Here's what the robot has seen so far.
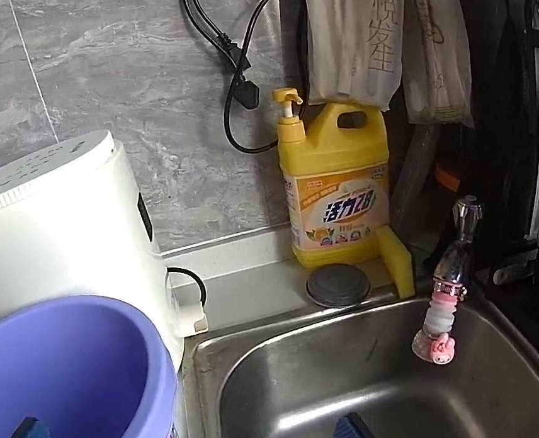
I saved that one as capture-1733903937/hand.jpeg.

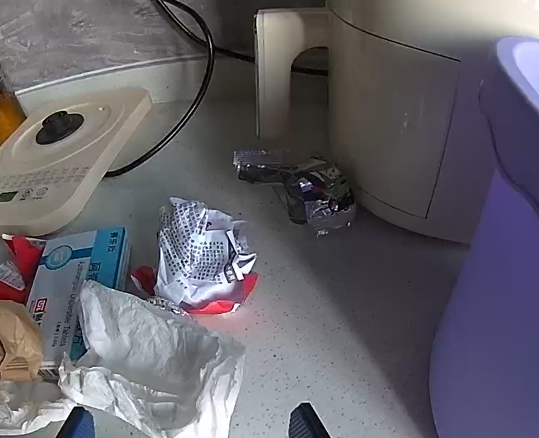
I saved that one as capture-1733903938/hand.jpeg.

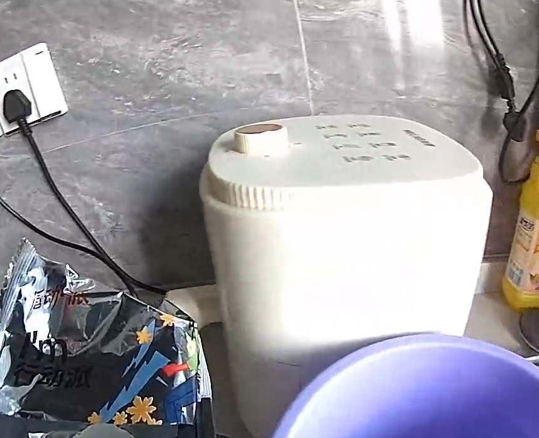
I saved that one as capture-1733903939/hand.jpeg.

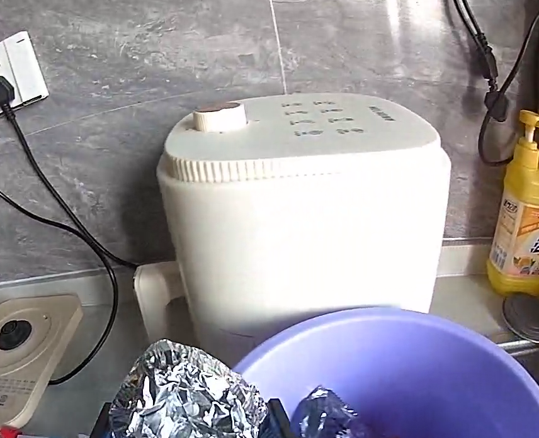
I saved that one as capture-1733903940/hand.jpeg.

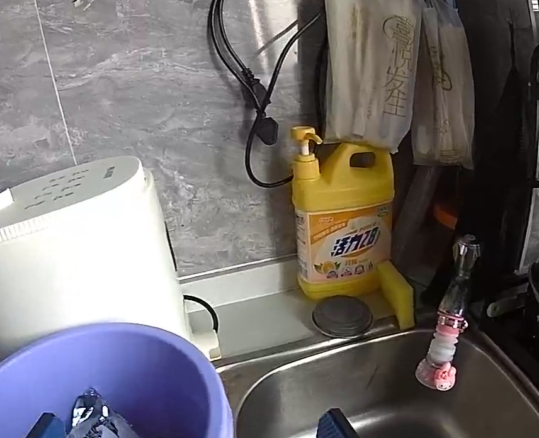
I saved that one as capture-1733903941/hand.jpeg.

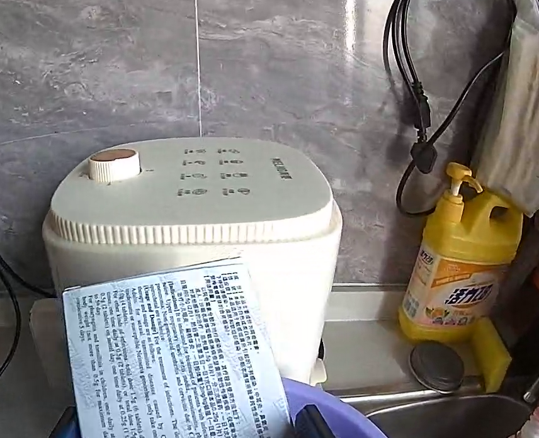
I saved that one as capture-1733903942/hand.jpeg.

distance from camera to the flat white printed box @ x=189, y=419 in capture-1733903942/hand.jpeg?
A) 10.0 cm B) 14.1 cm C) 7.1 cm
A
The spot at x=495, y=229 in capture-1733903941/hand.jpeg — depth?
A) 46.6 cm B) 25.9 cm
A
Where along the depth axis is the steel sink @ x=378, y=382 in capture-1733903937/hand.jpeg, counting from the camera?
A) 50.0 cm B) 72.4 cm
A
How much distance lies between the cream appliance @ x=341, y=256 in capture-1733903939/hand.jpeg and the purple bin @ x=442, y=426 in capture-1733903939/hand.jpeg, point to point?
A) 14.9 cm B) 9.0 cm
A
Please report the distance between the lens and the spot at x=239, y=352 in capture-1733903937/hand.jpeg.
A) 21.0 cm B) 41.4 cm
B
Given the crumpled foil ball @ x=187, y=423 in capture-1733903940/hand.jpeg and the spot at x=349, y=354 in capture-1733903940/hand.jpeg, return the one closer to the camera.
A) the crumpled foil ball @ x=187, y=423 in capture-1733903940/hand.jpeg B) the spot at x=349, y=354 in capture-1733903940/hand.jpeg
A
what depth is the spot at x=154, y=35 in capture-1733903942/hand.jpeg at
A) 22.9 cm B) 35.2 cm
B
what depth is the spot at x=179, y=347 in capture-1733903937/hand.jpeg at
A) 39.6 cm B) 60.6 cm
A
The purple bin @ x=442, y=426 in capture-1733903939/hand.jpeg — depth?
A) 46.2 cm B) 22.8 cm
B
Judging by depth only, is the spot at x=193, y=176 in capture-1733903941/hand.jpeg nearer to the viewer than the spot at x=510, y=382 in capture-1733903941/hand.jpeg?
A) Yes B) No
B
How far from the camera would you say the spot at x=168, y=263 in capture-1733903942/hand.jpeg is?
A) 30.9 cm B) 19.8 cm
B
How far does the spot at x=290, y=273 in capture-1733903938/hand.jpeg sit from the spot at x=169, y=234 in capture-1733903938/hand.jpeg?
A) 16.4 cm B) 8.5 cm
B
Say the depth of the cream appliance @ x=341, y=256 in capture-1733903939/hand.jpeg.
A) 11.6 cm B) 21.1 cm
B
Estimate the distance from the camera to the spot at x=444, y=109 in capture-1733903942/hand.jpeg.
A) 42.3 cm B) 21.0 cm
A
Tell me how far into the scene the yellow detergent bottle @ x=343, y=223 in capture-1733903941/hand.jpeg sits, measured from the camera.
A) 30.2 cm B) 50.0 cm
B
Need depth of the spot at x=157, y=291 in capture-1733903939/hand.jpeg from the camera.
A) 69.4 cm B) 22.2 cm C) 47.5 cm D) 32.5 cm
C
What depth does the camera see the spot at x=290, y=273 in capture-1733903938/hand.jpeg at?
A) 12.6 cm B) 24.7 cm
B
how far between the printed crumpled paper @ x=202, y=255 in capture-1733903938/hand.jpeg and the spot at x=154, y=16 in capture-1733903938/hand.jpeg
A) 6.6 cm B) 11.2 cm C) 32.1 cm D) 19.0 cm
C
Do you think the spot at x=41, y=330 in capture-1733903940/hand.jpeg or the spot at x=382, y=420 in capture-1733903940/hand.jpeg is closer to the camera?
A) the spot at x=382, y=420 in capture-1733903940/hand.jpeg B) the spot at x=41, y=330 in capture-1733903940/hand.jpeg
A
